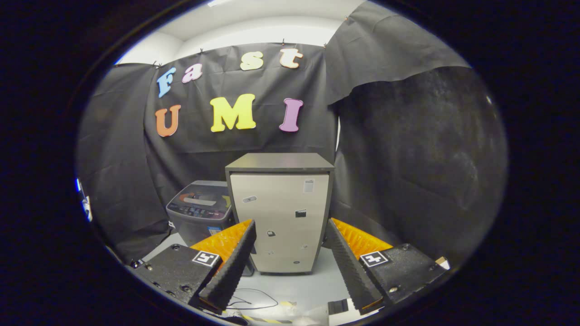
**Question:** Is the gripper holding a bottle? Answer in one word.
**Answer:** No

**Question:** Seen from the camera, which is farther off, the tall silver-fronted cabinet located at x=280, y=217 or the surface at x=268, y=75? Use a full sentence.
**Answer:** Looking at the tall silver-fronted cabinet located at x=280, y=217 and the surface at x=268, y=75, the one further back is the surface at x=268, y=75.

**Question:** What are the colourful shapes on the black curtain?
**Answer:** Large letters

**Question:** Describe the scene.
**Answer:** A two-fingered gripper with orange inner pads points toward a pale-fronted cabinet with a dark top, with a dark grey appliance to its left. Black curtains hang behind them, decorated with colourful letters. Some cables and small items lie on the light floor.

